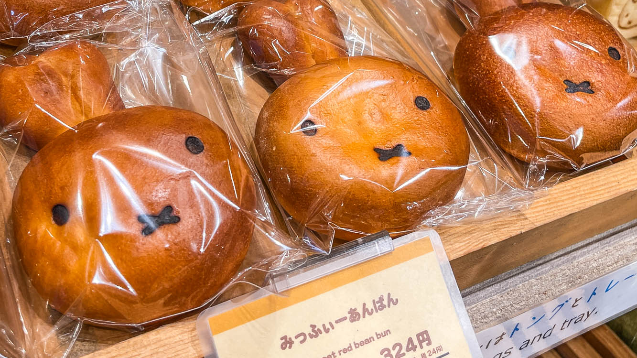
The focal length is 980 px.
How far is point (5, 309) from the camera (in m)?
0.375
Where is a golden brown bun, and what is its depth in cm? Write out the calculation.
Pixel: (120, 208)
Edges: (22, 255), (250, 175)
Apparent size = √((250 − 22)² + (255 − 175)²) = 242 px
Physical size ≈ 9.3 cm
Distance from the camera = focal length × physical size / apparent size = 980 × 9.3 / 242 = 37.7 cm
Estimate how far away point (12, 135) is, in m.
0.424
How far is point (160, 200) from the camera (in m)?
0.371
